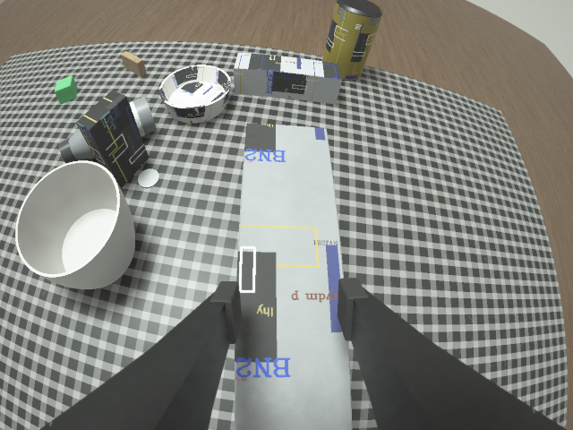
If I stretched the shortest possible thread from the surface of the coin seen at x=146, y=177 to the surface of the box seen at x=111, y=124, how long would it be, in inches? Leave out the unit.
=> 0.3
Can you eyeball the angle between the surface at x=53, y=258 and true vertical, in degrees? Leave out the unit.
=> 14
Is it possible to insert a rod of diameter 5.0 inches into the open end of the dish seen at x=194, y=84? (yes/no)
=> No.
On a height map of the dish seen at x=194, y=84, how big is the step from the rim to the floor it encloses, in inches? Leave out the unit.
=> 0.9
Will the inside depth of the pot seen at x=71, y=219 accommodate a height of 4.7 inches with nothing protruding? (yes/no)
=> No.
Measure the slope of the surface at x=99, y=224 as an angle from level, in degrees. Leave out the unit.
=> 0
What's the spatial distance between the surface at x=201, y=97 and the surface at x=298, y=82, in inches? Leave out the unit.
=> 5.0
